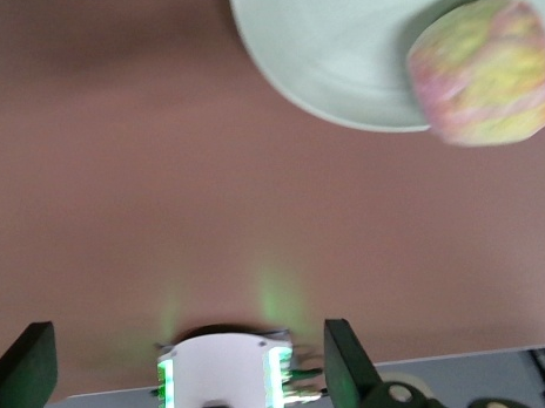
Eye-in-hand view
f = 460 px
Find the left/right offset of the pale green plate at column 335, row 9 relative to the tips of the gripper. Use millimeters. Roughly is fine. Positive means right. 76
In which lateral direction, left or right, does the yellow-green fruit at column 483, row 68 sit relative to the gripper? right
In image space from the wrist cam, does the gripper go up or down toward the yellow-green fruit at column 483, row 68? up
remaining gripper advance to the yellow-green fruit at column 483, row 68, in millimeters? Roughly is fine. 64
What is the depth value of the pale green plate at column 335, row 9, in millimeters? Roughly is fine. 252
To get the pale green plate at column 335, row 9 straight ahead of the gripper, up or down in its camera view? up
